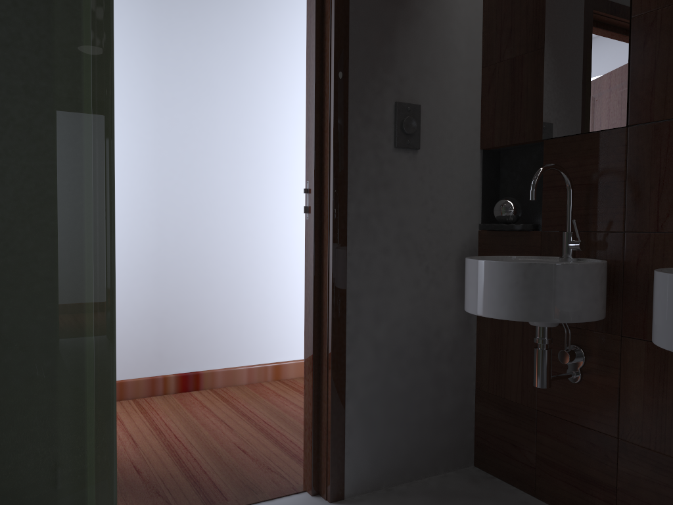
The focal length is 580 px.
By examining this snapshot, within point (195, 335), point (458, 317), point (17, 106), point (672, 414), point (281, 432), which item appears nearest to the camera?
point (17, 106)

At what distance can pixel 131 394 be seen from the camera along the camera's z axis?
3.20 metres

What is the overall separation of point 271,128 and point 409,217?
1.69 metres

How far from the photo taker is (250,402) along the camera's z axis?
318cm

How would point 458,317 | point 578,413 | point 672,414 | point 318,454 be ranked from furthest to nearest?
point 458,317, point 318,454, point 578,413, point 672,414

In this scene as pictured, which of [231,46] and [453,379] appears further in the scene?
[231,46]

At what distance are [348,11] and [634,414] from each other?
62.1 inches

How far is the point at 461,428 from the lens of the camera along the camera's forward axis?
2317 millimetres

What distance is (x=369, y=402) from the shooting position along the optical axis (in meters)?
2.09

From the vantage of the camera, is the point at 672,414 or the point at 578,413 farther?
the point at 578,413

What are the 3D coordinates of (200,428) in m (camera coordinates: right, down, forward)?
(-0.64, 0.83, 2.76)

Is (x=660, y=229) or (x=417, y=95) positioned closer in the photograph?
(x=660, y=229)

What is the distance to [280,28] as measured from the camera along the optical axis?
3.57 m

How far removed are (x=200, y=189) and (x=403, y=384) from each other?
1798mm

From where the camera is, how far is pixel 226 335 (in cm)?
347

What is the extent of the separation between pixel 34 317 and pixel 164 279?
2.45 m

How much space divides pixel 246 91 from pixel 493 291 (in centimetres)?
231

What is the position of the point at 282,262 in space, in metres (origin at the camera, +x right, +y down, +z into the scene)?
(-0.33, 0.06, 3.64)

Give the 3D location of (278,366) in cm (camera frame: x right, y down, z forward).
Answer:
(-36, 71, 362)

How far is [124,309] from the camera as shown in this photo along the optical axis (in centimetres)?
318

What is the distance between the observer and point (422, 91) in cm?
215

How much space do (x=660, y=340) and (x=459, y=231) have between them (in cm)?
104

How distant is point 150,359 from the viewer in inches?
128
